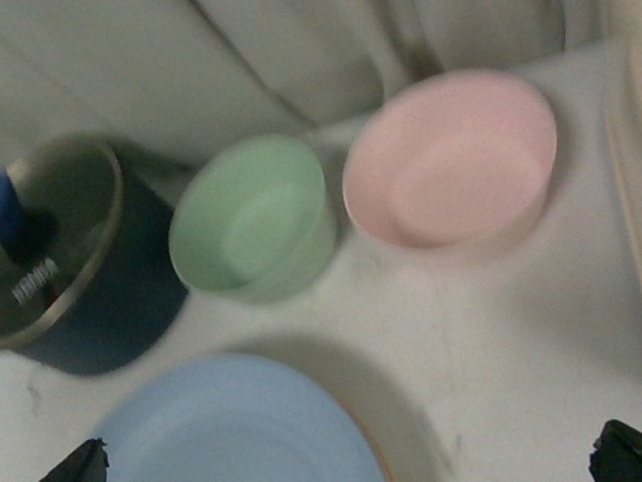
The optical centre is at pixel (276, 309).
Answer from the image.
### x, y, z in metres of the cup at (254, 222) relative to the camera (x right, y up, z backward)?
(-0.016, 0.062, -0.432)

